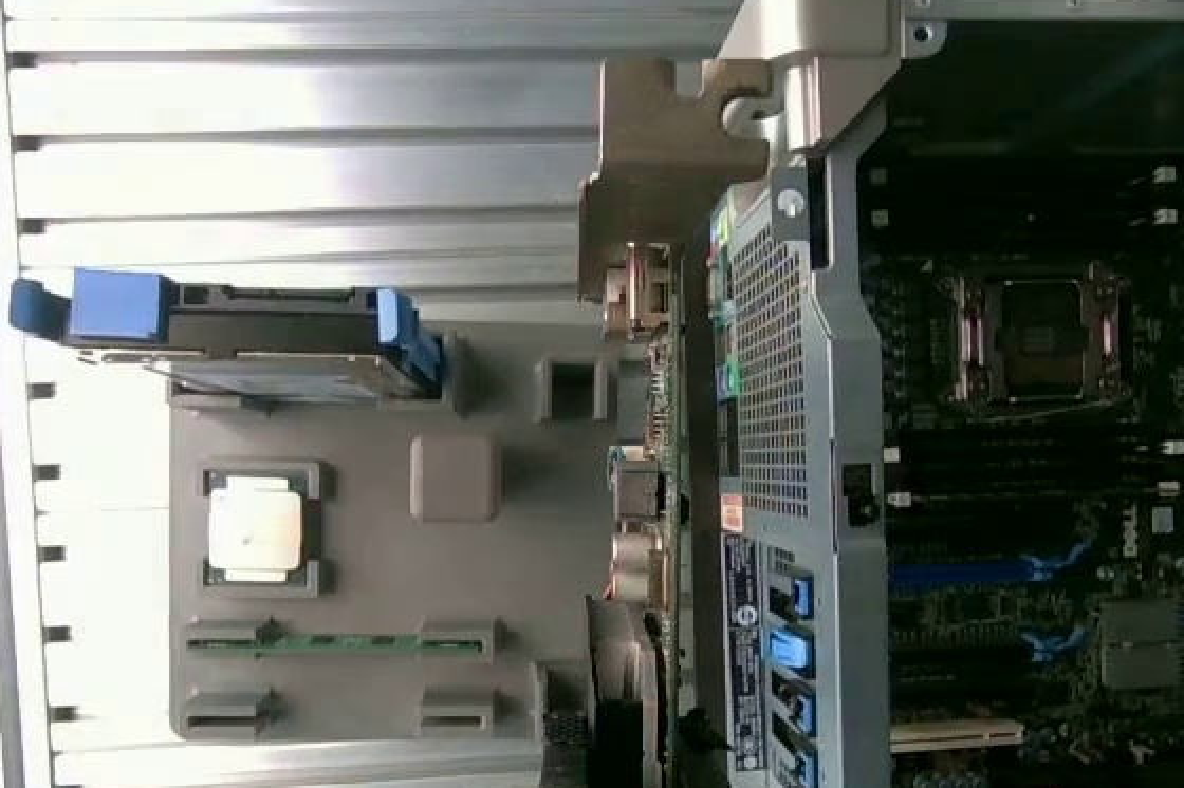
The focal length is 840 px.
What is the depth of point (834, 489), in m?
0.262
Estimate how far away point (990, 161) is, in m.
0.414
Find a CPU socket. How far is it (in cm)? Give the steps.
Pixel: (1037, 332)
Endpoints: (1034, 270), (1043, 401)
Size in pixels = √((1043 - 1034)² + (401 - 270)²) = 131 px
Actual size ≈ 6.6 cm
Distance from the camera = focal length × actual size / size in pixels = 840 × 6.6 / 131 = 42.3 cm
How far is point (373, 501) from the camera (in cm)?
41.1
